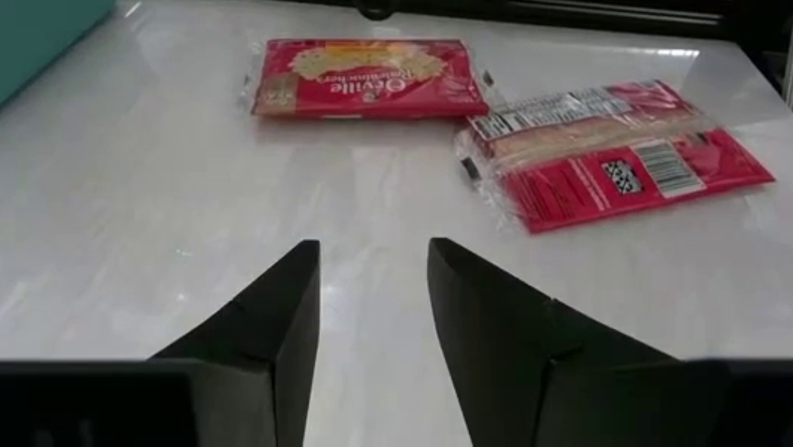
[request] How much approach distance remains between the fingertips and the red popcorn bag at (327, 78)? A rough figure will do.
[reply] 26 centimetres
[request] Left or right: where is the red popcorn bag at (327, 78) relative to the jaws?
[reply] Left
